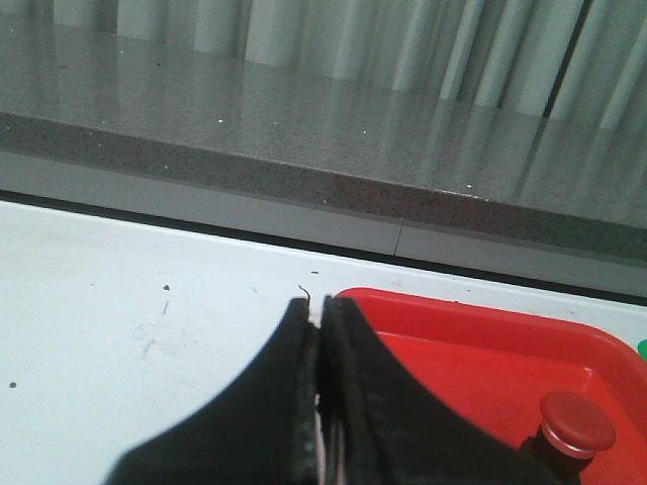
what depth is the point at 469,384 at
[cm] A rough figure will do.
Roughly 39 cm from the viewpoint.

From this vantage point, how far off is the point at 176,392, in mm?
I'd estimate 337 mm.

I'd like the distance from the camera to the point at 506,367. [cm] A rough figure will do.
Estimated at 42 cm.

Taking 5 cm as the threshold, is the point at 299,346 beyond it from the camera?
yes

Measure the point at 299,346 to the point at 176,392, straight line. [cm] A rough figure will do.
Approximately 28 cm.

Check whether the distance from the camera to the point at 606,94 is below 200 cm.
yes

